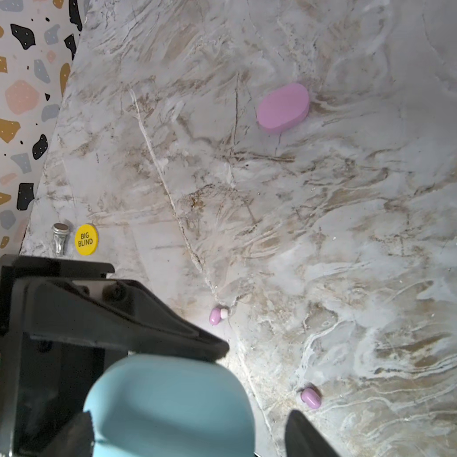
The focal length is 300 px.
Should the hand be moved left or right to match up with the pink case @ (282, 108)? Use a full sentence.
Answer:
Relative to the gripper, the pink case @ (282, 108) is on the right.
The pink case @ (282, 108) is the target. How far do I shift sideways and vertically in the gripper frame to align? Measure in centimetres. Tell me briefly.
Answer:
Move 10.5 centimetres right and 8.0 centimetres up.
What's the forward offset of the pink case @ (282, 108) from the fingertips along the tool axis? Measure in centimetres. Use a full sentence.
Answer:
Along the gripper's pointing direction, the pink case @ (282, 108) lies ahead of the fingertips by 32.0 centimetres.
